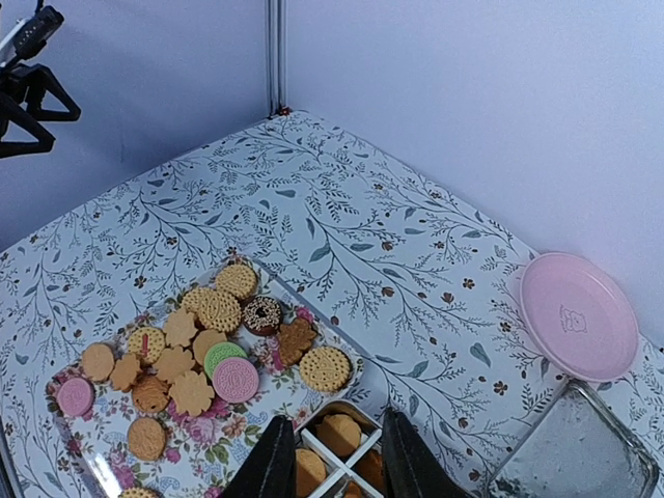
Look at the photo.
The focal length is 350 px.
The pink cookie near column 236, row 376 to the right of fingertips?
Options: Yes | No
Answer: No
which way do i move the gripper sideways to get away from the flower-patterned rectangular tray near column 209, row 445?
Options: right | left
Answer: right
